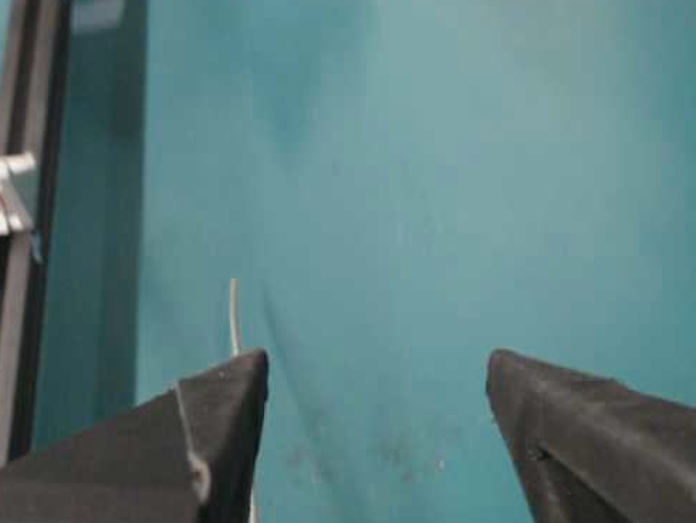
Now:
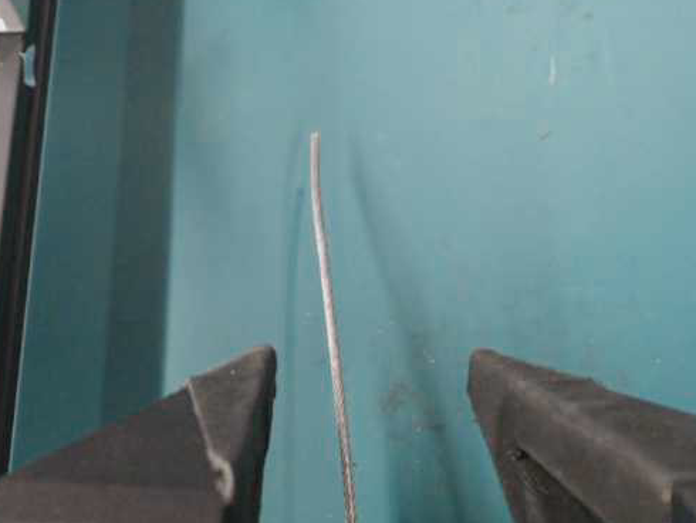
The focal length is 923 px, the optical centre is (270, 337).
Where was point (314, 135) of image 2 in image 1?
[233, 280]
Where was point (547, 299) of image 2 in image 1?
[401, 383]
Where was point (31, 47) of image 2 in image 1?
[38, 235]
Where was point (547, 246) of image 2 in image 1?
[400, 347]
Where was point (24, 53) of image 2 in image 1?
[33, 238]
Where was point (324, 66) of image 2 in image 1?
[242, 235]
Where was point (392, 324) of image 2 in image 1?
[294, 408]
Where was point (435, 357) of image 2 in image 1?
[324, 428]
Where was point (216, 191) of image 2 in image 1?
[168, 325]
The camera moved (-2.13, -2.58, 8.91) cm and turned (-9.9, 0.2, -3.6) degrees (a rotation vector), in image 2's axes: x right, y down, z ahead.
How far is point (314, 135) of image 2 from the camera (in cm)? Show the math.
Same point in image 1: (233, 280)
Lens distortion: small
Without the rotation = (233, 280) rotated by (9.9, -0.2, 3.6) degrees = (238, 114)
Parallax in x = 238 - 314 = -76 px
Pixels from centre = 238 - 270 = -32 px
Depth = (focal length * move right - pixels from centre * move ahead) / parallax = (923 * (-2.13) - (-32) * 8.91) / (-76) = (-1965.99 - (-285.12)) / (-76) = -1680.87 / (-76) = 22.1 cm
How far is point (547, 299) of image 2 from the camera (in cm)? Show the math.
Same point in image 1: (401, 383)
Lens distortion: small
Without the rotation = (401, 383) rotated by (9.9, -0.2, 3.6) degrees = (400, 231)
Parallax in x = 400 - 547 = -147 px
Pixels from centre = 400 - 270 = 130 px
Depth = (focal length * move right - pixels from centre * move ahead) / parallax = (923 * (-2.13) - 130 * 8.91) / (-147) = (-1965.99 - 1158.3) / (-147) = -3124.29 / (-147) = 21.3 cm
